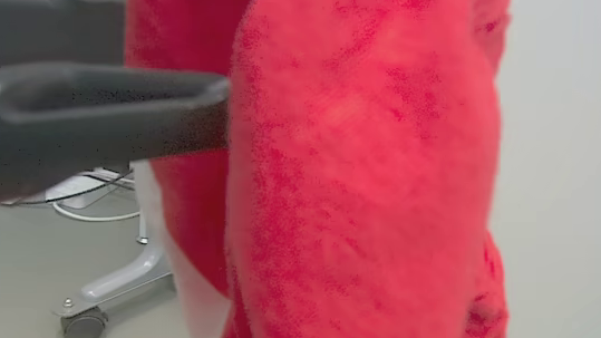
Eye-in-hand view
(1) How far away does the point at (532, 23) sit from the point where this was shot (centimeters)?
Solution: Depth: 53.0 centimeters.
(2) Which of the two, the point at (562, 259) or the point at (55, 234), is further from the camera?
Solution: That would be the point at (55, 234).
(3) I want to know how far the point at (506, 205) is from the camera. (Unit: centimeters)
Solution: Estimated at 57.5 centimeters.
